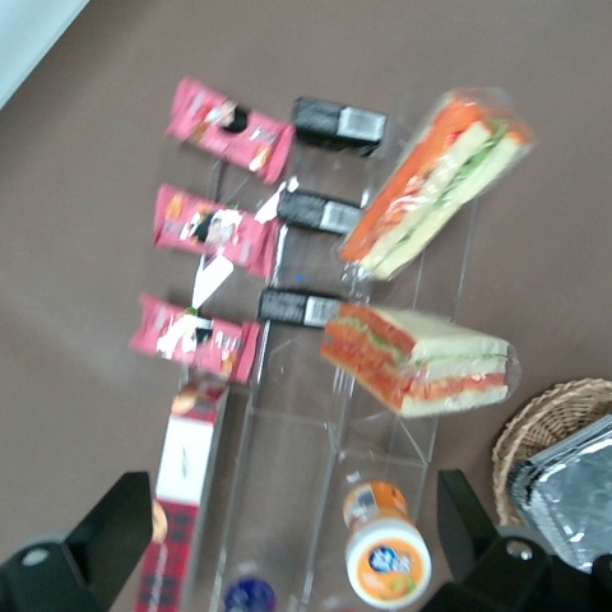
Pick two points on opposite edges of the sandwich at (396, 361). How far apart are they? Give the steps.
True size ≈ 15.2 cm
Opposite edges: (322, 348), (511, 382)
Apparent size = √((511 − 322)² + (382 − 348)²) = 192 px
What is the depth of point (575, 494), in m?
0.502
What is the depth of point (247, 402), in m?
0.540
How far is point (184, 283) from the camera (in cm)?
53.7
